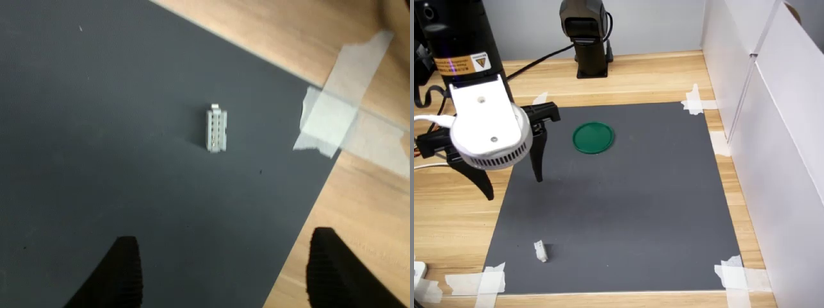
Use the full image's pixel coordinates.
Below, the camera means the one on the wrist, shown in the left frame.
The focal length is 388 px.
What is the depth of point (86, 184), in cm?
26.0
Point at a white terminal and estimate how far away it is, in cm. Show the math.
Location: (216, 129)
Endpoints: (206, 128), (226, 128)
Size in the image = 226 - 206 = 20 px
Actual size: about 1.3 cm
Depth = focal length * actual size / size in the image = 388 * 1.3 / 20 = 25.2 cm
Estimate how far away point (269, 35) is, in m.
0.262
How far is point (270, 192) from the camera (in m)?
0.278
